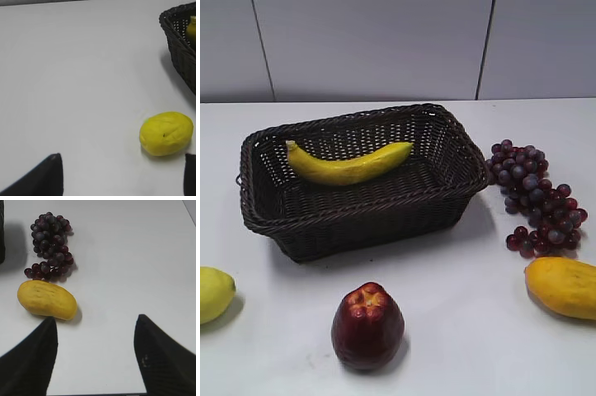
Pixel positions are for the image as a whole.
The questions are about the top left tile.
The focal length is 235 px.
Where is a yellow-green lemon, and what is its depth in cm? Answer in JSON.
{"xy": [166, 133], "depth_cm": 33.2}
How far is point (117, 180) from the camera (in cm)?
35.3
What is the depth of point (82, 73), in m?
0.491
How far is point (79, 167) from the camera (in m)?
0.368
